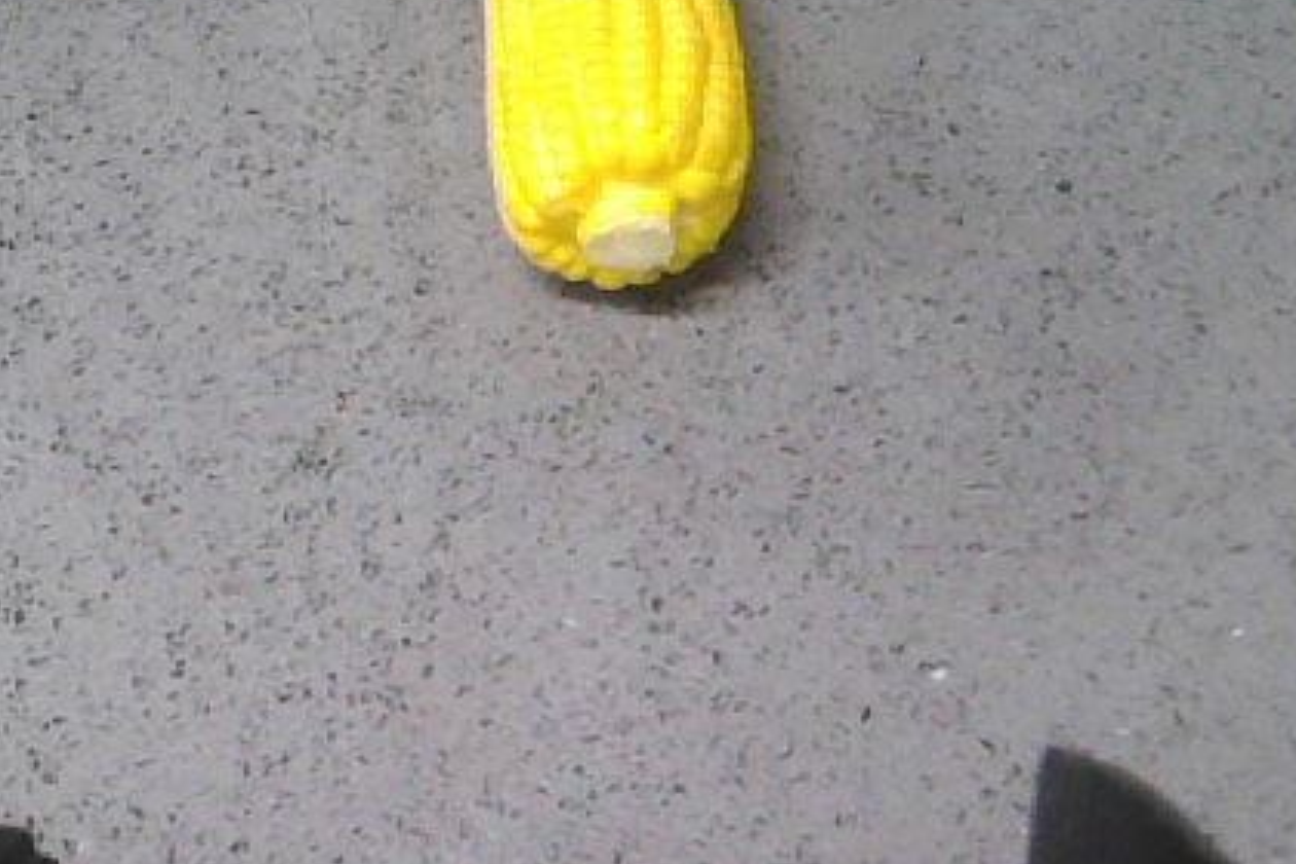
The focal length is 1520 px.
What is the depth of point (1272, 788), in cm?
25.4
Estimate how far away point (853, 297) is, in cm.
31.0
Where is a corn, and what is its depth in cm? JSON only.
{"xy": [615, 32], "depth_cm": 28.8}
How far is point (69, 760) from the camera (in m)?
0.26
